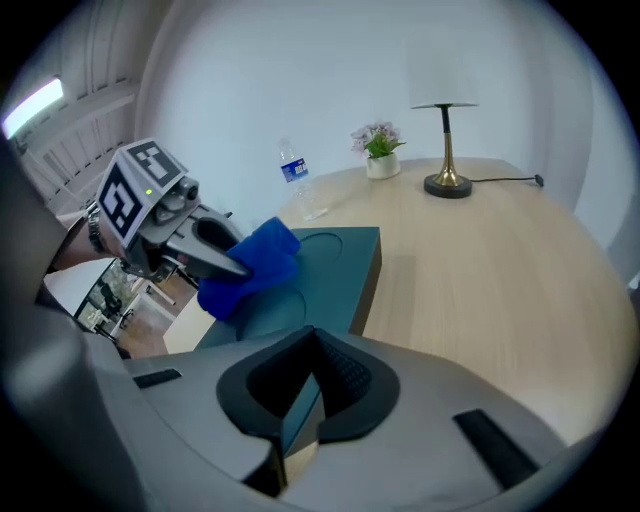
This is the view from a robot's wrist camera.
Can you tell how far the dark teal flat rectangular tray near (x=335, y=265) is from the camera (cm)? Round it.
Approx. 16 centimeters
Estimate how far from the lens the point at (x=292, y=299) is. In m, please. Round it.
Approx. 0.15 meters
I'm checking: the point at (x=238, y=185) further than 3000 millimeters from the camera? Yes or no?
No
